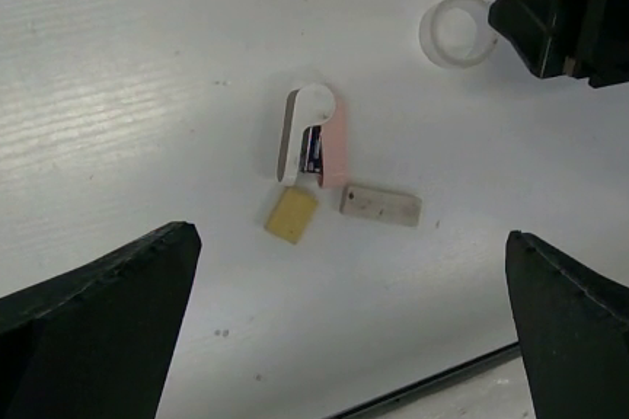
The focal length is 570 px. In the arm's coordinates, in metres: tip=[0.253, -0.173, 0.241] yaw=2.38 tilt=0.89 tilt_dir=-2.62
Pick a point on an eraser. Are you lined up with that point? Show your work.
Eraser: at (291, 214)
Going straight down, the gripper lands at: (246, 186)
Offset right in the image ≈ 0.027 m
Offset up in the image ≈ -0.018 m
Image right, in the arm's axes = (cos(yaw), sin(yaw)) = (cos(2.38), sin(2.38)) = (-0.724, 0.690)
Image up, in the arm's axes = (-sin(yaw), cos(yaw)) = (-0.690, -0.724)
Move = offset right × image right + offset up × image up = 0.027 × (-0.724, 0.690) + (-0.018) × (-0.690, -0.724) = (-0.007, 0.032) m
Goal = tip + move = (0.253, -0.173) + (-0.007, 0.032) = (0.246, -0.141) m
Length of the move = √((-0.007)² + 0.032²) = 0.033 m
Lined up (within 0.02 m)? 0.033 ≥ 0.02, so no
